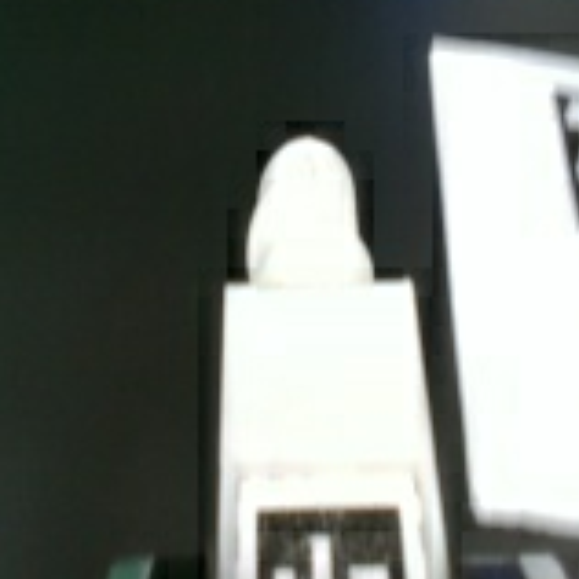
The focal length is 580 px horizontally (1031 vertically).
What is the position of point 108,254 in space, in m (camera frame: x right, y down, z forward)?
(-0.066, -0.007, 0.210)

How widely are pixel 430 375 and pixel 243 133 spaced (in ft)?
0.304

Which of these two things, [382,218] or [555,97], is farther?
[555,97]

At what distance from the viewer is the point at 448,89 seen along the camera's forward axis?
255 millimetres

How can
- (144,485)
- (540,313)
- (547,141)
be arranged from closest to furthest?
1. (144,485)
2. (540,313)
3. (547,141)

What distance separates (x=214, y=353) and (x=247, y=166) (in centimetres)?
5.2

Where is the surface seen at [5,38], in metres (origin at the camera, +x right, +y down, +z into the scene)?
(-0.120, -0.060, 0.246)

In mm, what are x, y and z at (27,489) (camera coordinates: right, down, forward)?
(-80, 34, 178)

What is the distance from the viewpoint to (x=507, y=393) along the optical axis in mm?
201

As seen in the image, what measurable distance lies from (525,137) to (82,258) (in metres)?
0.182

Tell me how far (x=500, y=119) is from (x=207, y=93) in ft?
0.413

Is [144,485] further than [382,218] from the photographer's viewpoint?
No

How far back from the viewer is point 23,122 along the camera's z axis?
0.754 ft

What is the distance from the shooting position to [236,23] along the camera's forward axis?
0.853 ft

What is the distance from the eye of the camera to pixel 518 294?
0.217 metres

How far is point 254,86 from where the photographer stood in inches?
9.70

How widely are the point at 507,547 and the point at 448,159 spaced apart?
9.5 centimetres

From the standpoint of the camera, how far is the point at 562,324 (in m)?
0.214

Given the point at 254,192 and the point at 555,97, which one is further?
the point at 555,97

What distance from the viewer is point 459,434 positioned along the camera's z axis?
7.67 inches

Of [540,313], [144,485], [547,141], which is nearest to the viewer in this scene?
[144,485]

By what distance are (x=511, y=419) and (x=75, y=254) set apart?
0.157 meters

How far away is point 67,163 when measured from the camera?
0.224 metres
